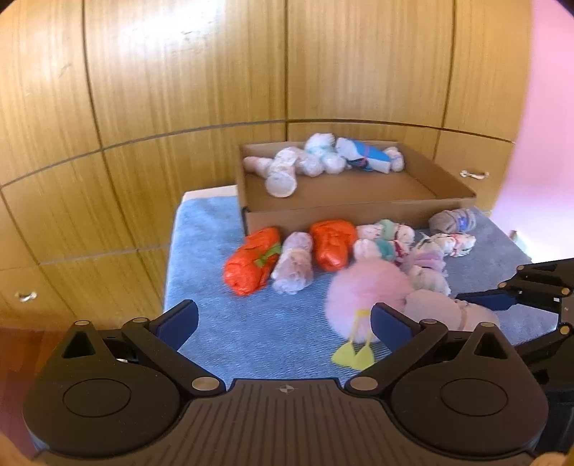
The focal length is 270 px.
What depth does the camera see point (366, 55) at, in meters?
I'd say 0.368m.

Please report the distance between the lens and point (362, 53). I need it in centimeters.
Maybe 36.4cm.

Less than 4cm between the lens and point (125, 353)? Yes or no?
No

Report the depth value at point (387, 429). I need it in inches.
About 1.7in from the camera.

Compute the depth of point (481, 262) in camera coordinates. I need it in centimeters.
Point (481, 262) sits about 26.9cm away.

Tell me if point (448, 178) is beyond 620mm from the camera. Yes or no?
No

